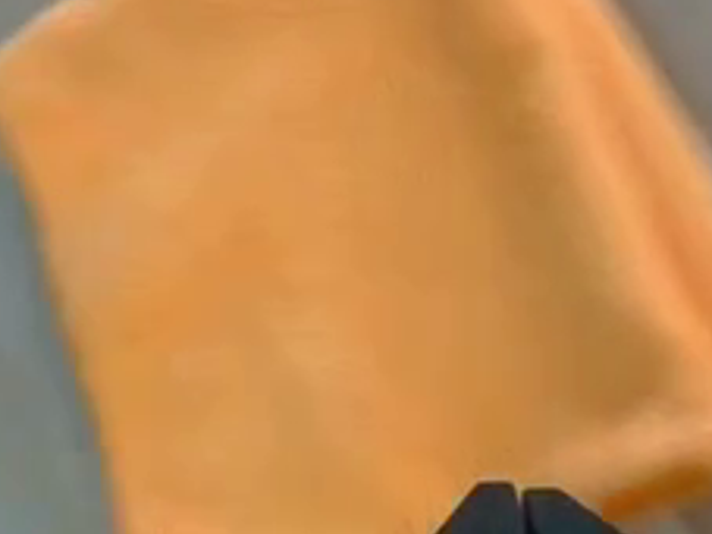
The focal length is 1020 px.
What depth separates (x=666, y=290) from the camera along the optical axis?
0.673ft

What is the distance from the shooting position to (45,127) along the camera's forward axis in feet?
0.952

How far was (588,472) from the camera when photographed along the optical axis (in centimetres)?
20.6

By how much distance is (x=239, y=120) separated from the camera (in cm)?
26.2

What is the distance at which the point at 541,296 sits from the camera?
21.8cm

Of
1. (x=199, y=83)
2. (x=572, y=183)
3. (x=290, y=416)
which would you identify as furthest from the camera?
(x=199, y=83)

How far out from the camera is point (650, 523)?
0.205m

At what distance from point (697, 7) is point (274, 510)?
150 mm

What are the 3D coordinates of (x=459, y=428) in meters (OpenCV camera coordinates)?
(0.023, 0.036, 0.222)

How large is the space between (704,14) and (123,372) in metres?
0.164

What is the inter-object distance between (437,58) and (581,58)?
3.5 cm

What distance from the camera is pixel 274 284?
0.251 metres

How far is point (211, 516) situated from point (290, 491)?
0.87 inches

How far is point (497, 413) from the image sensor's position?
8.61 inches

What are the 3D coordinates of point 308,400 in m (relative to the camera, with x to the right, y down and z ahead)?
(-0.011, 0.032, 0.240)

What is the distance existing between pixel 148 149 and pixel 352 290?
73 mm

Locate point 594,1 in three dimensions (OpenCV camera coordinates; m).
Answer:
(0.054, -0.059, 0.229)

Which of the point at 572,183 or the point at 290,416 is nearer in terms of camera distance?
the point at 572,183

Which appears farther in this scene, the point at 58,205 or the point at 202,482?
the point at 58,205

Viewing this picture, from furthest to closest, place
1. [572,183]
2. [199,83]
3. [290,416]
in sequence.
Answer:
[199,83], [290,416], [572,183]

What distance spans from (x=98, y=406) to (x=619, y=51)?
154mm

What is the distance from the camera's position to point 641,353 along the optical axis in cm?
20.6

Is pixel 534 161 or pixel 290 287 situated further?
pixel 290 287
